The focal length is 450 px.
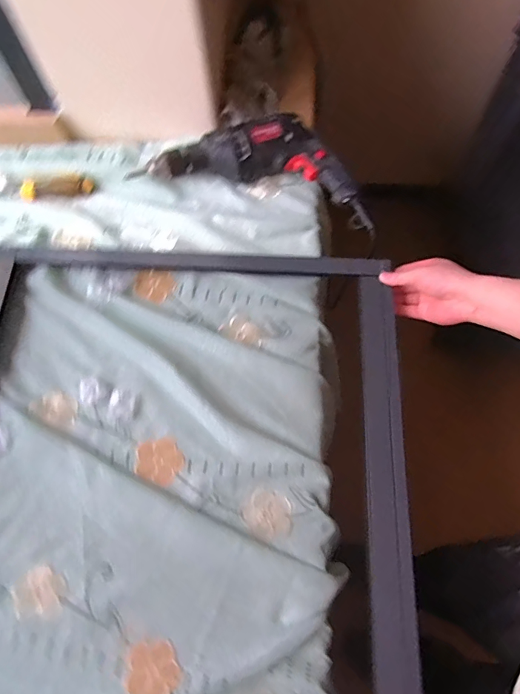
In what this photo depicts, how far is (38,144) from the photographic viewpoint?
2.372ft

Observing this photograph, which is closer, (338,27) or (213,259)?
(213,259)

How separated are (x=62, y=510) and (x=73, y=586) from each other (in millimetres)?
85

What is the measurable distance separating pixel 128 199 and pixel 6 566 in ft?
1.715

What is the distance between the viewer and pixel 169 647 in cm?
48.8

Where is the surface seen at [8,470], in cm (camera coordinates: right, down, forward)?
(-31.4, 15.4, 55.6)

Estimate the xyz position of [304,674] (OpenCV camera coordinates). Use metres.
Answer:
(0.047, 0.346, 0.472)

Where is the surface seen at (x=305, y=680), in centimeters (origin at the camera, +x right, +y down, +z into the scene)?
(4.8, 35.0, 47.0)

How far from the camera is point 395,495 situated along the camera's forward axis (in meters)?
0.539

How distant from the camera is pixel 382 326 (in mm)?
615

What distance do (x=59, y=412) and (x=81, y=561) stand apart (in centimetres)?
18.5

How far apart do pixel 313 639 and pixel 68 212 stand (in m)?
0.668

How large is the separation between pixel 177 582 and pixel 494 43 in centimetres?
164.0

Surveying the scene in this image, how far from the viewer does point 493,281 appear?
0.511 m

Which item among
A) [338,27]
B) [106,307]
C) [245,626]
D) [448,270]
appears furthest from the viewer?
[338,27]

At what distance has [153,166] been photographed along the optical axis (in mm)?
662

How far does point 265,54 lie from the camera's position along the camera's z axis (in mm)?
785

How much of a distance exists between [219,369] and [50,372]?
0.227 m

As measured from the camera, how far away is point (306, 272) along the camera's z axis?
644 millimetres

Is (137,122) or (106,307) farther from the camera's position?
(137,122)

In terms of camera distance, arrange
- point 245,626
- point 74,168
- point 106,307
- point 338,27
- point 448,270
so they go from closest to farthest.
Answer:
point 245,626 → point 448,270 → point 106,307 → point 74,168 → point 338,27

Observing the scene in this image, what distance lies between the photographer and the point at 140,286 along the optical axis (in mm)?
642

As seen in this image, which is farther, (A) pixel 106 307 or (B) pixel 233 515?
(A) pixel 106 307
